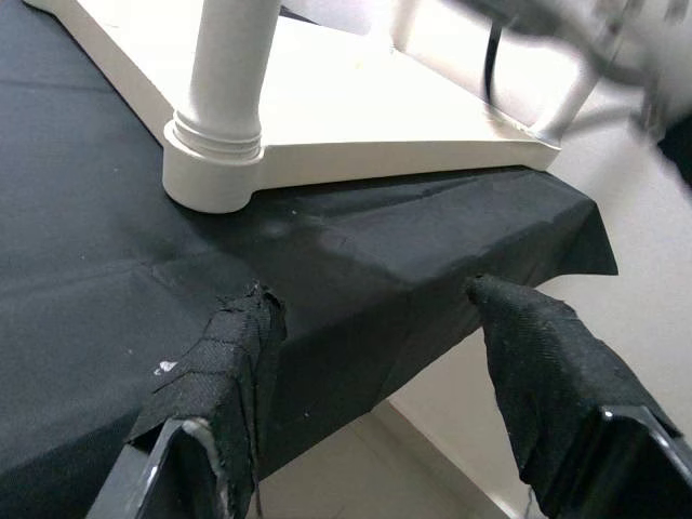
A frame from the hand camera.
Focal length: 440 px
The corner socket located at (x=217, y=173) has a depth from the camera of 23.2 cm.
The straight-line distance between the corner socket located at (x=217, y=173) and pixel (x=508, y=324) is 18.6 cm.
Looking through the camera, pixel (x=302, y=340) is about 20.0 cm away.
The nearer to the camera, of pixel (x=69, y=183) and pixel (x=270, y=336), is pixel (x=270, y=336).
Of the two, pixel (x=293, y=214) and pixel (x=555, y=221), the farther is pixel (x=555, y=221).
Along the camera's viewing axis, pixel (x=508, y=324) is 8.6 cm out.
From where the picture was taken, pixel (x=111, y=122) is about 28.5 cm away.
